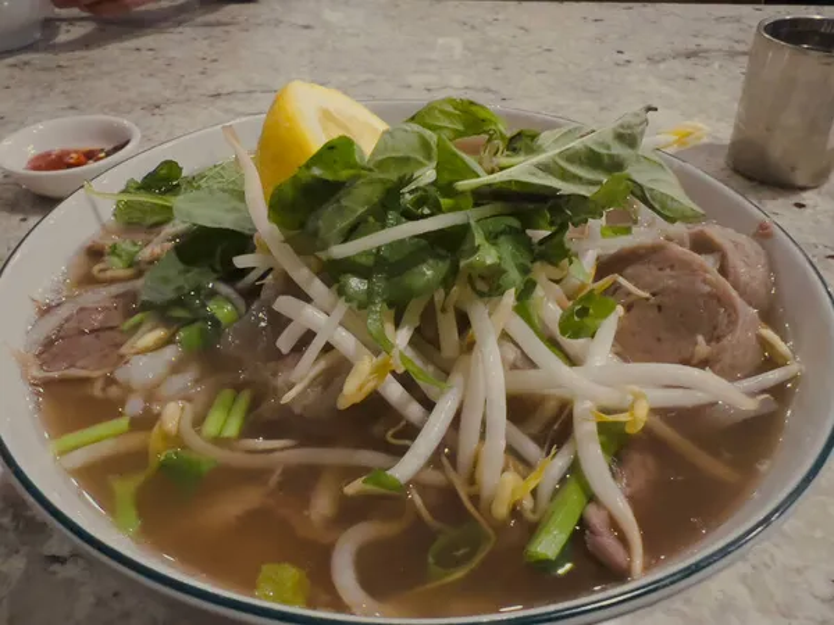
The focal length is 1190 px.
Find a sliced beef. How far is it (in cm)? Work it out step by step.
Position in the image: (683, 311)
Opposite edges: (605, 259), (758, 365)
Apparent span = sqrt((758 - 605)**2 + (365 - 259)**2) = 186 px
Real span ~ 4.7 cm
Distance = focal length * real span / apparent span = 1190 * 4.7 / 186 = 30.1 cm
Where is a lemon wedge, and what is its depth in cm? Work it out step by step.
Position in the image: (309, 128)
Opposite edges: (256, 153), (362, 106)
Apparent span = sqrt((362 - 256)**2 + (153 - 106)**2) = 116 px
Real span ~ 3.1 cm
Distance = focal length * real span / apparent span = 1190 * 3.1 / 116 = 31.8 cm
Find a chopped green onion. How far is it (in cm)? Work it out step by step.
Position in the image: (567, 507)
Opposite edges: (534, 563), (615, 428)
Apparent span = sqrt((615 - 534)**2 + (563 - 428)**2) = 157 px
Real span ~ 3.5 cm
Distance = focal length * real span / apparent span = 1190 * 3.5 / 157 = 26.5 cm
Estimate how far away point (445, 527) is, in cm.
27.0
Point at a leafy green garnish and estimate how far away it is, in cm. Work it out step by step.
Position in the image: (573, 161)
Opposite edges: (458, 189), (642, 136)
Apparent span = sqrt((642 - 458)**2 + (189 - 136)**2) = 191 px
Real span ~ 4.6 cm
Distance = focal length * real span / apparent span = 1190 * 4.6 / 191 = 28.7 cm
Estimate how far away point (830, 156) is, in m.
0.422
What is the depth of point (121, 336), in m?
0.320
